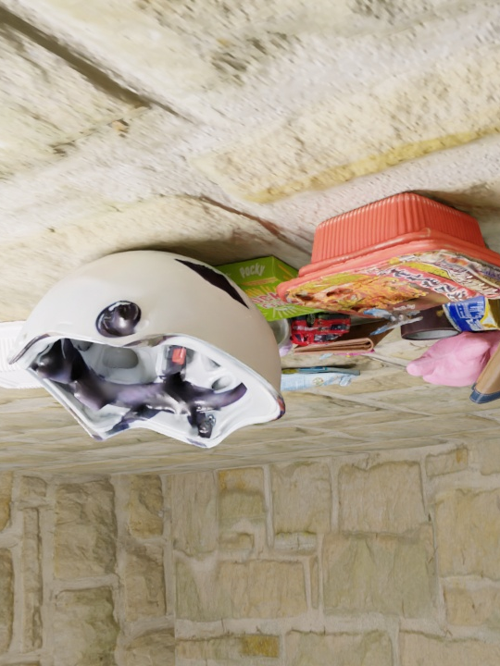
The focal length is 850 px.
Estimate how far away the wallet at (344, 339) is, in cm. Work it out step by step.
Edge pixels: (291, 328), (394, 328)
True span across the line of sight ≈ 13.7 cm
Span in the image = 394 - 291 = 103 px
Depth = focal length · true span / span in the image = 850 · 13.7 / 103 = 113.1 cm
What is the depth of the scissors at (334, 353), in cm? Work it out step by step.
Edge pixels: (293, 352), (372, 353)
True span across the line of sight ≈ 12.2 cm
Span in the image = √((372 - 293)² + (353 - 352)²) = 79 px
Depth = focal length · true span / span in the image = 850 · 12.2 / 79 = 131.3 cm
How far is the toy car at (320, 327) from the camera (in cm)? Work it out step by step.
Edge pixels: (289, 332), (350, 323)
True span across the line of sight ≈ 7.6 cm
Span in the image = √((350 - 289)² + (332 - 323)²) = 62 px
Depth = focal length · true span / span in the image = 850 · 7.6 / 62 = 104.2 cm
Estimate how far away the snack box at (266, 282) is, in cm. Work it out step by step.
Edge pixels: (216, 266), (322, 310)
True span across the line of sight ≈ 12.6 cm
Span in the image = √((322 - 216)² + (310 - 266)²) = 115 px
Depth = focal length · true span / span in the image = 850 · 12.6 / 115 = 93.1 cm
